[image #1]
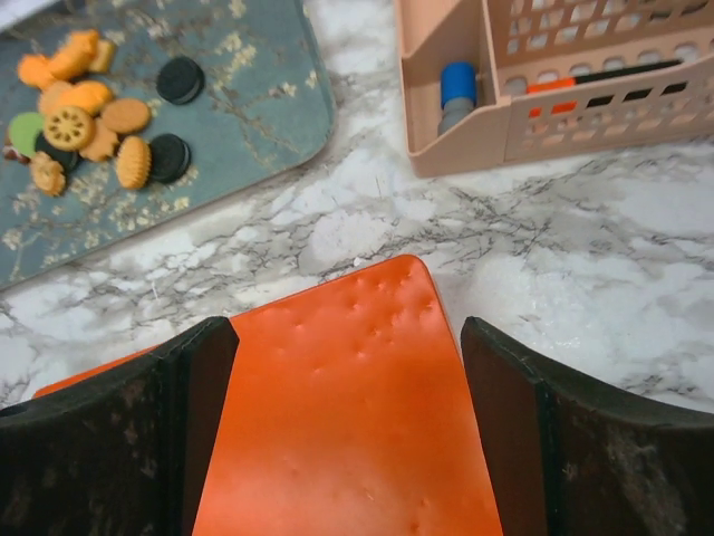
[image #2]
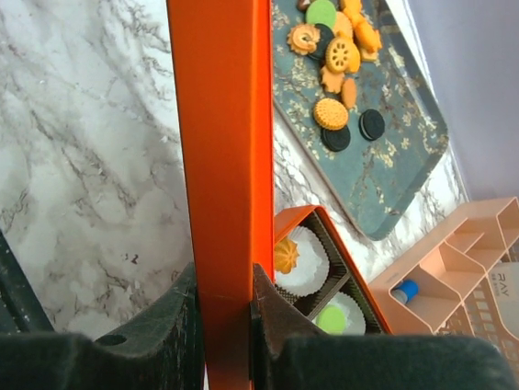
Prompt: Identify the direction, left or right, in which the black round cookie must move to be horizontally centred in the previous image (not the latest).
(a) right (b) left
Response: a

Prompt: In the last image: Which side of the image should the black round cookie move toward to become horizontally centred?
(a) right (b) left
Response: b

